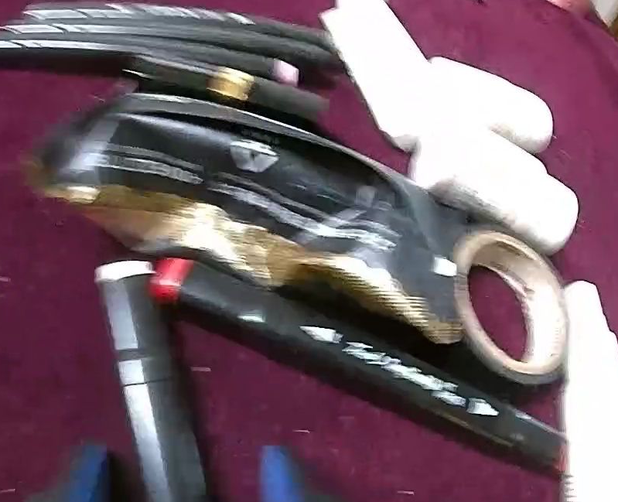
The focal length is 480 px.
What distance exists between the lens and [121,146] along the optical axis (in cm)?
13.4

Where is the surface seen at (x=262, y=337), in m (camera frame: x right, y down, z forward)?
(-0.013, 0.024, 0.131)

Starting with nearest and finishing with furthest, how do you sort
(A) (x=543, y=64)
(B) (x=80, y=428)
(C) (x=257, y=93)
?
(B) (x=80, y=428) < (C) (x=257, y=93) < (A) (x=543, y=64)

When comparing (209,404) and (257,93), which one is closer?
(209,404)

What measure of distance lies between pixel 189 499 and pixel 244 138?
4.08 inches

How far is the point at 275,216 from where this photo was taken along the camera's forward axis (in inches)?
5.44

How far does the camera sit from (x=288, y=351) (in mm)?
143

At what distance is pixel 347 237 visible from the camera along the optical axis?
0.136 m

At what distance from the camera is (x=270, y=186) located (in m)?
0.139

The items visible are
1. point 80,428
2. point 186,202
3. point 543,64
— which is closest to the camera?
point 80,428

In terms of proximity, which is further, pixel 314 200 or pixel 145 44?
pixel 145 44

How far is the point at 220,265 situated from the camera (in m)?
0.137

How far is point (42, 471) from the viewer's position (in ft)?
0.342

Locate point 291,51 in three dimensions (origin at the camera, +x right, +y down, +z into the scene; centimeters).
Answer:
(-0.3, -9.0, 20.3)

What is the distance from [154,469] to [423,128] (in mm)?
157

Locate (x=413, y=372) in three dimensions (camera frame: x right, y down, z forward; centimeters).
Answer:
(3.2, 3.4, 13.4)

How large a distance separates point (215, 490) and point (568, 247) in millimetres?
189

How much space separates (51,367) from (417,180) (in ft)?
0.488

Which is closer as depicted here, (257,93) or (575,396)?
(575,396)

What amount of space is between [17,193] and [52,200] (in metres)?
0.015

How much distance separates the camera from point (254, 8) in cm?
24.4

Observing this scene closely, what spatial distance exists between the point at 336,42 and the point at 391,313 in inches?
5.82

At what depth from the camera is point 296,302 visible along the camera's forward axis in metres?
0.137
